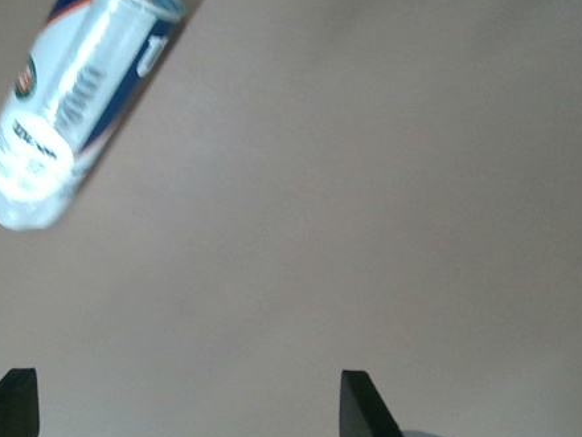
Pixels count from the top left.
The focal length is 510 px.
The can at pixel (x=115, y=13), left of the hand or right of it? left
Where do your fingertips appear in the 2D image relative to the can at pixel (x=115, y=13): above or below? below
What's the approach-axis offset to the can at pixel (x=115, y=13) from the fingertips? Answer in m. 0.151
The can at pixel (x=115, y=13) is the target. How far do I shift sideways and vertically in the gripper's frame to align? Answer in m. 0.052 left, 0.162 up
